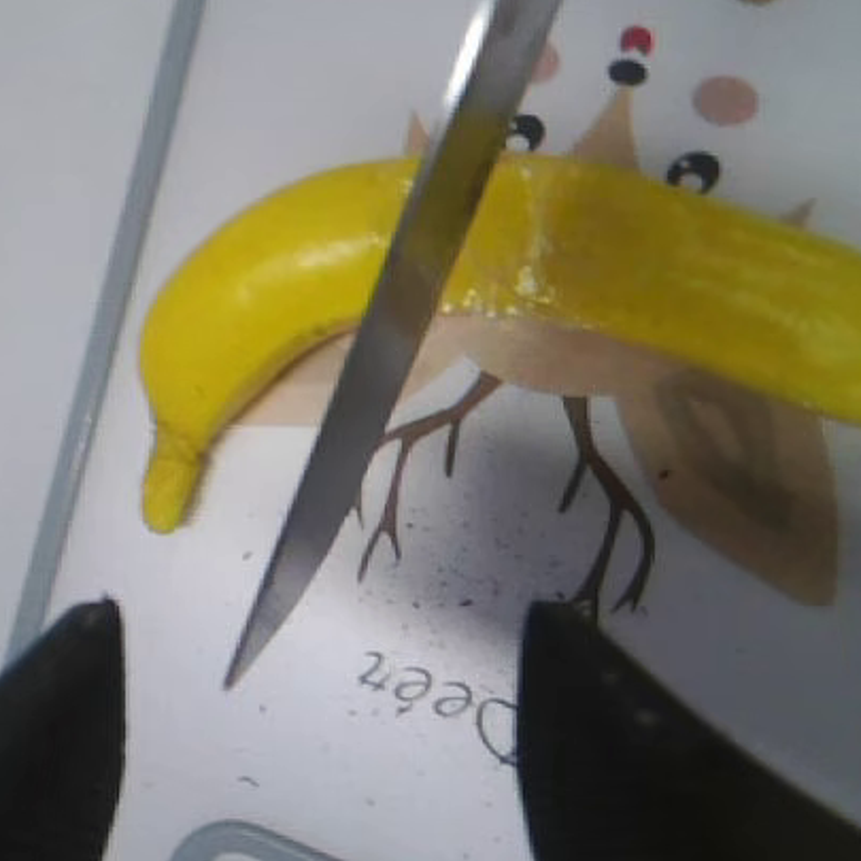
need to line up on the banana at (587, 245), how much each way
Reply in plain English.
Needs 2.1 in to the right and 1.2 in up to point at the banana at (587, 245).
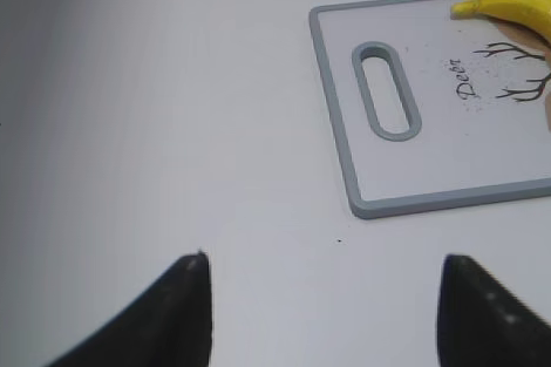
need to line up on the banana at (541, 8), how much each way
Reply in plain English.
Needs 7.2 in to the right and 0.4 in up to point at the banana at (541, 8).
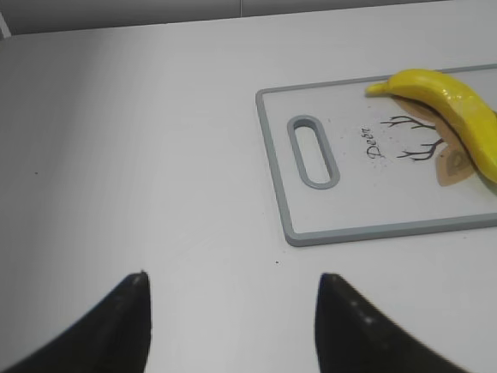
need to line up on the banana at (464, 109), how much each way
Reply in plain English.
Needs 9.5 in to the right and 0.0 in up to point at the banana at (464, 109).
